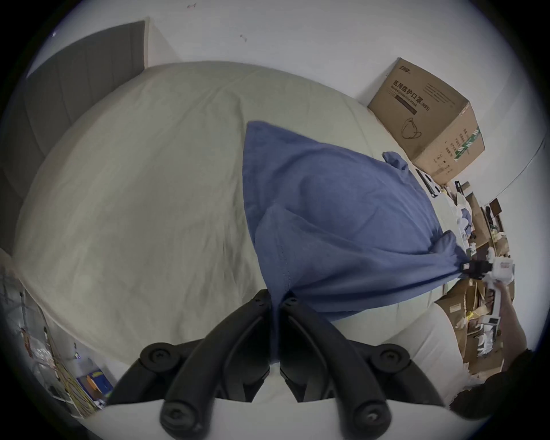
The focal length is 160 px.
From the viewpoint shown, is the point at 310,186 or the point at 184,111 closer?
the point at 310,186

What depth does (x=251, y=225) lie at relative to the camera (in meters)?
0.202

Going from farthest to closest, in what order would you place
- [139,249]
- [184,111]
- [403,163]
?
[403,163]
[184,111]
[139,249]

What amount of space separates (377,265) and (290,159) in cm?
22.4

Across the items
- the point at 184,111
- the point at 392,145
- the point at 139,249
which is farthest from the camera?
the point at 392,145

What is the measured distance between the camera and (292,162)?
267 mm

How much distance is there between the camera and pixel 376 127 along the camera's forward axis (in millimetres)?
619

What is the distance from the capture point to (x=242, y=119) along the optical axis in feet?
1.002

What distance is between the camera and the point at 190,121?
0.872ft

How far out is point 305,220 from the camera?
0.733ft

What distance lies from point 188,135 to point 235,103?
0.586 feet

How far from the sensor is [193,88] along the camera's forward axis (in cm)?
34.3

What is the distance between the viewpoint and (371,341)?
164 millimetres

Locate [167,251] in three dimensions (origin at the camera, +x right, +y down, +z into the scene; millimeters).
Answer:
(-124, 35, 159)

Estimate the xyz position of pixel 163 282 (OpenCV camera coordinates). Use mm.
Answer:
(-122, 67, 143)

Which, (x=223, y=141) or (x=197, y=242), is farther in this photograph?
(x=223, y=141)

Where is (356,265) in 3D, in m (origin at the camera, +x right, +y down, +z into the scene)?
(0.109, 0.060, 0.195)

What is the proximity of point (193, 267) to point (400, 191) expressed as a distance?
0.495 meters

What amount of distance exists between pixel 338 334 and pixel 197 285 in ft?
0.489

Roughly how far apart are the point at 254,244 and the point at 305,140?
0.248 meters

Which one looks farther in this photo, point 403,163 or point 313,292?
point 403,163

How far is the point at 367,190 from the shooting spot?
29.5 centimetres

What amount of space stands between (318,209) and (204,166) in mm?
185
